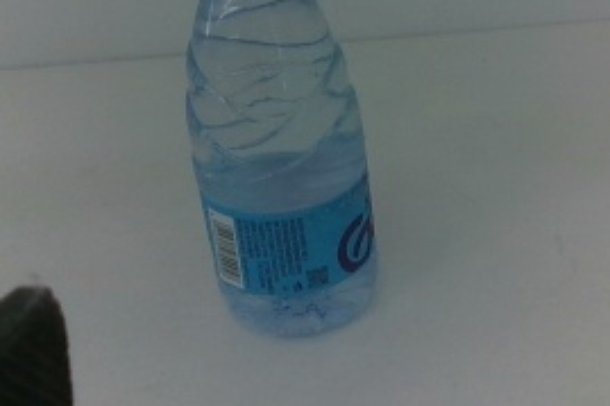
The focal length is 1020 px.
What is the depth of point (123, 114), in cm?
59.1
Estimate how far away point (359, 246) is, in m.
0.381
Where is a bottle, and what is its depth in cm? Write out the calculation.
Position in the image: (277, 146)
Edges: (188, 130), (357, 106)
Size in pixels = √((357 − 188)² + (130 − 106)²) = 171 px
Actual size ≈ 6.2 cm
Depth = focal length × actual size / size in pixels = 1020 × 6.2 / 171 = 37.0 cm
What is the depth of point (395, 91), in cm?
58.1
